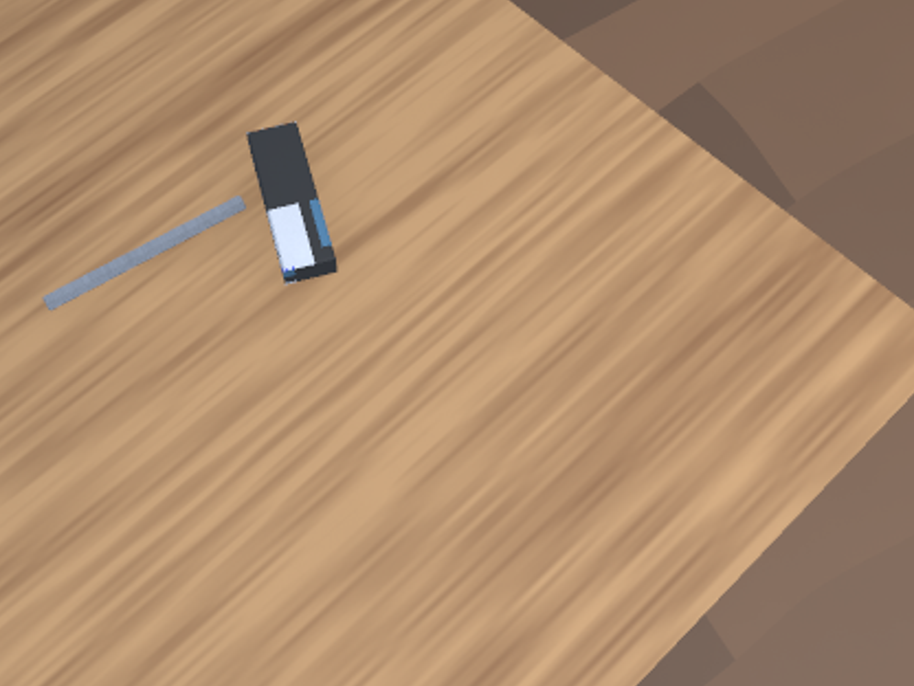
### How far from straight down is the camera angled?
about 26°

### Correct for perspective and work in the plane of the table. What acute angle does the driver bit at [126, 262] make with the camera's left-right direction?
about 34°

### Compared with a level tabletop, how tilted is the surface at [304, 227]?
about 0°

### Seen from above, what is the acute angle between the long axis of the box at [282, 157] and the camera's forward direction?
about 21°

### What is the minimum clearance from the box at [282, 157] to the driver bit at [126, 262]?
about 0.6 centimeters

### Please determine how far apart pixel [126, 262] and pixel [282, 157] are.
about 5.9 centimeters

